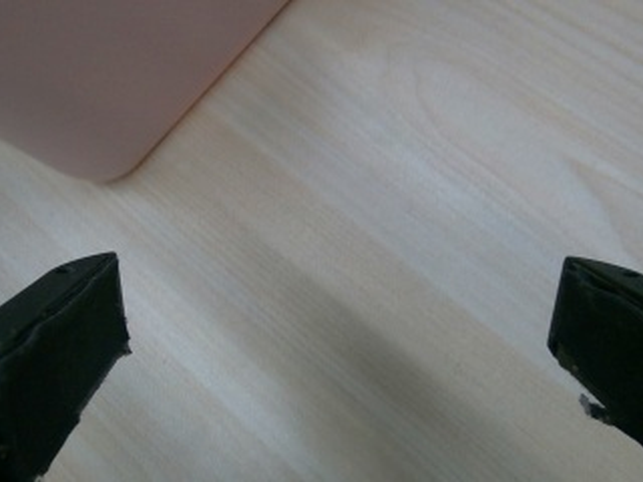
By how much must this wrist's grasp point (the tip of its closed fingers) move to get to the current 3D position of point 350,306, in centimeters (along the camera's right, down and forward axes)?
(0.8, 1.7, 4.5)

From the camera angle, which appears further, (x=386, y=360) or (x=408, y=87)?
(x=408, y=87)

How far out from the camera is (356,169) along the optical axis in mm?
169

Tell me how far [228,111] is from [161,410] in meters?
0.118

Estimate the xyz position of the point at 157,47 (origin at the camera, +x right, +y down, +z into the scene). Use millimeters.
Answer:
(-54, -64, 141)

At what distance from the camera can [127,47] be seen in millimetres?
130

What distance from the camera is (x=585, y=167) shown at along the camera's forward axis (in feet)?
0.542

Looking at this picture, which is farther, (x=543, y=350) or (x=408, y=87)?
(x=408, y=87)

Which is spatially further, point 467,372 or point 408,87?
point 408,87

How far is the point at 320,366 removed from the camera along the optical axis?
0.153 meters

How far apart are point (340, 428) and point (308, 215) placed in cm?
7.6

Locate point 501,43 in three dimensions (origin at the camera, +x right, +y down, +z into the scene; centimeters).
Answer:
(7.2, -7.9, 17.8)

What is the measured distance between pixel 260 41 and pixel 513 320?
0.148 m

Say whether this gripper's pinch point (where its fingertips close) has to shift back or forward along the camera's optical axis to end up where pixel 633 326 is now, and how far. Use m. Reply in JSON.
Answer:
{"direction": "back", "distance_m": 0.040}

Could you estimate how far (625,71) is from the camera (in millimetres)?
173

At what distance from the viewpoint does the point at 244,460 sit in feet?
0.484

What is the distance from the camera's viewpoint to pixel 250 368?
0.505ft

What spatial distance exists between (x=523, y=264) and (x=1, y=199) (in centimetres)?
20.6

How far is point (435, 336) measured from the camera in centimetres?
15.4

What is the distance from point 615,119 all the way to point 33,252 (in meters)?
0.230

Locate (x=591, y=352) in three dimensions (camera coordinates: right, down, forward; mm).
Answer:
(49, 20, 82)

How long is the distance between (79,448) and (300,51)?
175 millimetres

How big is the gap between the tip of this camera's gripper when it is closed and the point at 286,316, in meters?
0.052

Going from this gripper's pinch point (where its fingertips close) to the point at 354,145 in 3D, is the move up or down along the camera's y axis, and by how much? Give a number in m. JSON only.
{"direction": "up", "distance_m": 0.043}

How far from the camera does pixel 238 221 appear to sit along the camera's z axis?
0.166m
